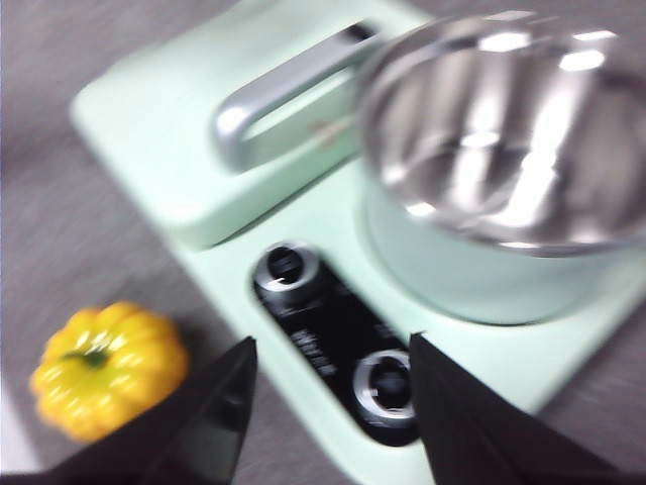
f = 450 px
Checking pixel (x=387, y=470) against pixel (x=125, y=198), the farther from the camera turns out to be pixel (x=125, y=198).
Checking pixel (x=210, y=73) against pixel (x=78, y=75), the farther from the camera turns out to be pixel (x=78, y=75).
Checking pixel (x=463, y=361) against pixel (x=229, y=257), the farther from the camera turns out to be pixel (x=229, y=257).
From pixel (x=78, y=75) to pixel (x=384, y=134) it is 391 millimeters.
The camera is separated from pixel (x=384, y=134) by 256 millimeters.
Taking depth into account, pixel (x=210, y=73) and pixel (x=125, y=198) are 134 millimeters apart.
Pixel (x=463, y=361) and pixel (x=387, y=470) are 68 millimeters apart.
